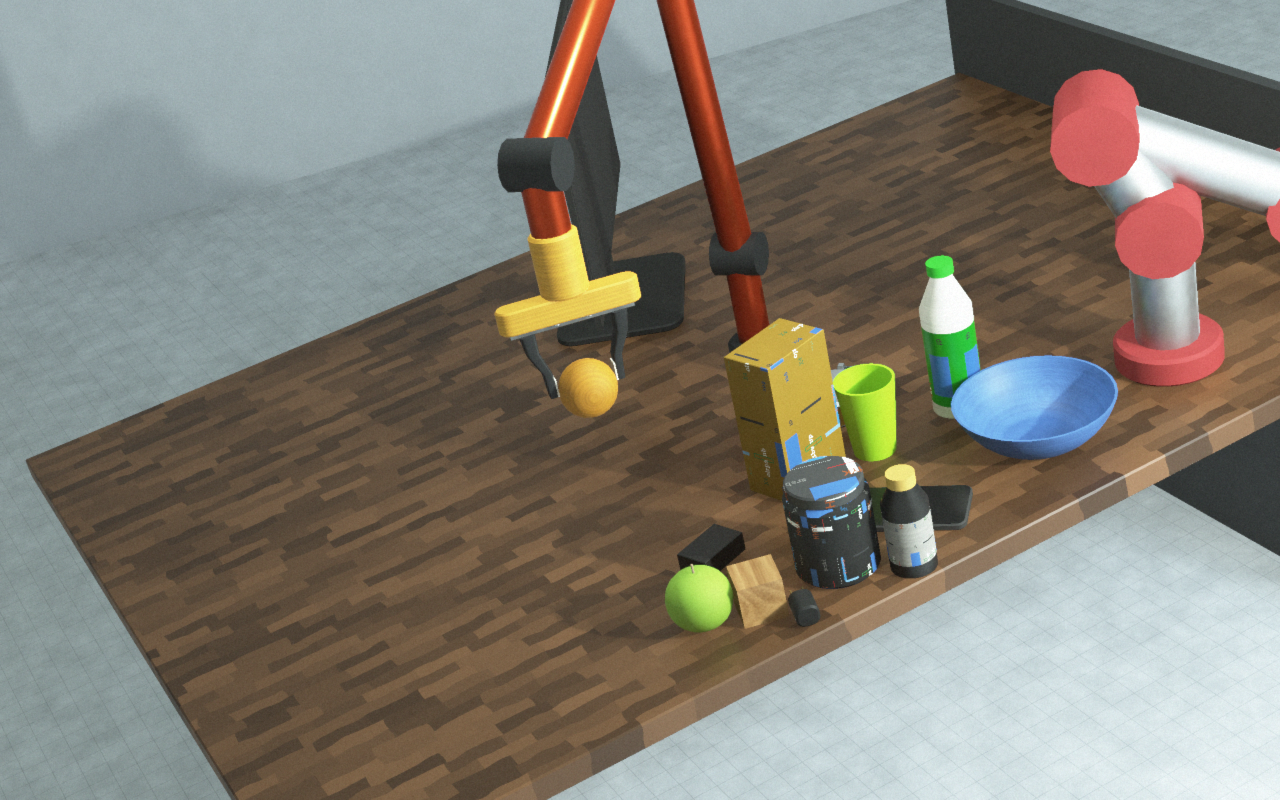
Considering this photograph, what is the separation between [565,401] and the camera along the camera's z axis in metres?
2.070

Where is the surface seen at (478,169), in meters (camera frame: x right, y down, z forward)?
(-0.387, -0.552, 4.892)

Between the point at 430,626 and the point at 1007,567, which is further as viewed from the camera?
the point at 1007,567

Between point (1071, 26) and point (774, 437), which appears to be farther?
point (1071, 26)

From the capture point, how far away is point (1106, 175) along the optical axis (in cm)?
220.0

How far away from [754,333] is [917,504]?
1.665 feet

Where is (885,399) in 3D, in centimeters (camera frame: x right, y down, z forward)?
(27.1, -0.1, 225.5)

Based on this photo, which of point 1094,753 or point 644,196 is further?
point 644,196

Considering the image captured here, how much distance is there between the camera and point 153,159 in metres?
4.958

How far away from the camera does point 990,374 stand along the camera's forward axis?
2.318m

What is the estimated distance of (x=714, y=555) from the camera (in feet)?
7.075

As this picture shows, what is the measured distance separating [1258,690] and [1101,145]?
0.935 m

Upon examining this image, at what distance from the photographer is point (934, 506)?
2.181m

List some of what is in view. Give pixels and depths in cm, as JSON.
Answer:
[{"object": "block", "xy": [758, 591], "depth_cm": 205.6}, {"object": "bottle", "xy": [907, 524], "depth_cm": 205.8}]

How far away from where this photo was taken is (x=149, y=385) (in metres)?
4.227

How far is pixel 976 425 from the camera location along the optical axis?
228.2cm

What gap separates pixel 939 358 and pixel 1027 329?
0.227 meters

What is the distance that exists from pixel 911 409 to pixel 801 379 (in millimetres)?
220
